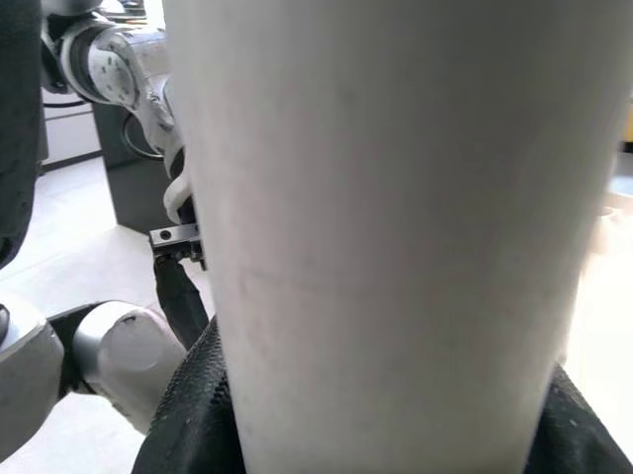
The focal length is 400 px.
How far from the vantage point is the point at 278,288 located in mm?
51

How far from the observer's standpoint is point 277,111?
1.70 inches

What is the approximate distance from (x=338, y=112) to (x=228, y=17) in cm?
1.5

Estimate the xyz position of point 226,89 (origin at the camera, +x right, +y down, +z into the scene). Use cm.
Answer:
(-1.0, -1.6, 4.6)

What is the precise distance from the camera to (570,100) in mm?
40

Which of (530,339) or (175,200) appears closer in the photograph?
(530,339)

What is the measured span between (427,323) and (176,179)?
0.732 feet

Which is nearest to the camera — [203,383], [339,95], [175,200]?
[339,95]

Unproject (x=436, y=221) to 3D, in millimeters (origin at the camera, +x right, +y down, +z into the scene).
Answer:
(13, -1, 44)

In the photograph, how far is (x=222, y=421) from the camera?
0.206 ft

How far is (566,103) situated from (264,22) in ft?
0.104

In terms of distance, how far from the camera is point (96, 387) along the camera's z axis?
0.314 m

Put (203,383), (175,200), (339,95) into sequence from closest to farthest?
(339,95), (203,383), (175,200)

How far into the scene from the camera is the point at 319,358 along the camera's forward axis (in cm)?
5.3

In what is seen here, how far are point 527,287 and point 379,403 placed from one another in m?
0.025

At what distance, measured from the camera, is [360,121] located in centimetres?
4.1

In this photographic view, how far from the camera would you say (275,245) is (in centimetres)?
4.9

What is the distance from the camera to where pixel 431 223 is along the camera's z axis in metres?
0.044

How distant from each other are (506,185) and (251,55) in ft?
0.100

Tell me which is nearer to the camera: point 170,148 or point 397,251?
point 397,251

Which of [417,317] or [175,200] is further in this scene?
[175,200]

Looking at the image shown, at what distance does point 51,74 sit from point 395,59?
385 millimetres

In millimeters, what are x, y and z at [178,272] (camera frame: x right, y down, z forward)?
(-81, 23, 235)
